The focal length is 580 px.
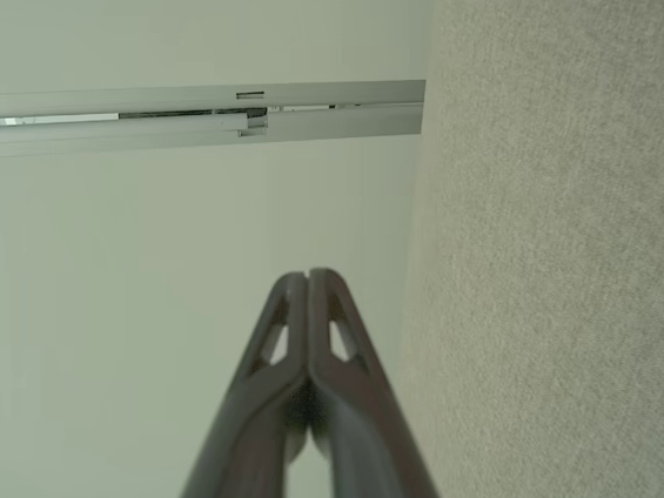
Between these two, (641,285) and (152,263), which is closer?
(641,285)

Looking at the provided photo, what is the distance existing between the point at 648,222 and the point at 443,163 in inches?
7.42

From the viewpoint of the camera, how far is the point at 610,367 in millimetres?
208

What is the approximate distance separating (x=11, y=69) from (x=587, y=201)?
0.699 metres

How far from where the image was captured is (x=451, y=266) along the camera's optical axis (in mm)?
355

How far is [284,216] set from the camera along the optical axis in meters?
0.823

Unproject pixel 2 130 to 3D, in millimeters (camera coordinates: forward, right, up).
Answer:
(693, -413, 148)

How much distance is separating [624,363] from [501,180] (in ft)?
0.360

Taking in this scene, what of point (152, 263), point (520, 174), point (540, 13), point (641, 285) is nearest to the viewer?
point (641, 285)

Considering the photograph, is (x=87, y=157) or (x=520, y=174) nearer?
(x=520, y=174)

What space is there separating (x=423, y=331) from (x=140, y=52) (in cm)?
50.3

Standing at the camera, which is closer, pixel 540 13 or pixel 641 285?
pixel 641 285

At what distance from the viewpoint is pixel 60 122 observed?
2.311ft

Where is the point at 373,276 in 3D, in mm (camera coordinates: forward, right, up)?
(897, 62, -42)

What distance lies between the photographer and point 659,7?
6.93 inches

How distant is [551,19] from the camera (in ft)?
0.761

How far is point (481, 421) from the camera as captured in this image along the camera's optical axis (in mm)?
320

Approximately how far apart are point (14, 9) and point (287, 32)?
32.3 centimetres

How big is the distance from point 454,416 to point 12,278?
0.683 m

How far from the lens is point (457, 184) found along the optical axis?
33.9 centimetres

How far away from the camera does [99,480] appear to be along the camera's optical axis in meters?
1.020

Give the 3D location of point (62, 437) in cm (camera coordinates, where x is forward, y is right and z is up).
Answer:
(95.4, -45.7, -32.2)

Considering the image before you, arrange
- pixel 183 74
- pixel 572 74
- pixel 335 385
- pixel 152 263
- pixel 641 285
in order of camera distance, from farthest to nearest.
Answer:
pixel 152 263 → pixel 183 74 → pixel 572 74 → pixel 641 285 → pixel 335 385
